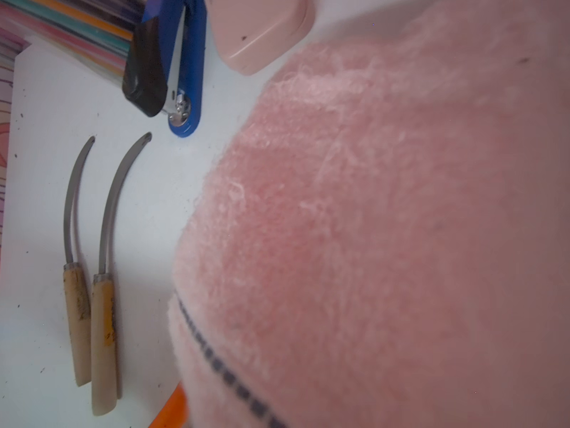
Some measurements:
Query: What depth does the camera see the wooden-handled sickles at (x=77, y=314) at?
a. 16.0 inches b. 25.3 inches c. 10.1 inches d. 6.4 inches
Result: c
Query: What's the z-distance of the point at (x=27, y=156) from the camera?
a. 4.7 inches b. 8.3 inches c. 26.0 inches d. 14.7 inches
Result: d
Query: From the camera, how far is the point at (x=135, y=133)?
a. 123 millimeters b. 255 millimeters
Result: b
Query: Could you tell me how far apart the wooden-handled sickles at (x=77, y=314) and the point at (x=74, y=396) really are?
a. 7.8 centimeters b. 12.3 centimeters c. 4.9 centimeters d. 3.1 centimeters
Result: b
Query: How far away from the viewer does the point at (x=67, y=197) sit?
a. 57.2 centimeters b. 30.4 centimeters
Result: b
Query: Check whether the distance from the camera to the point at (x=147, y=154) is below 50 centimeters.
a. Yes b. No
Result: a
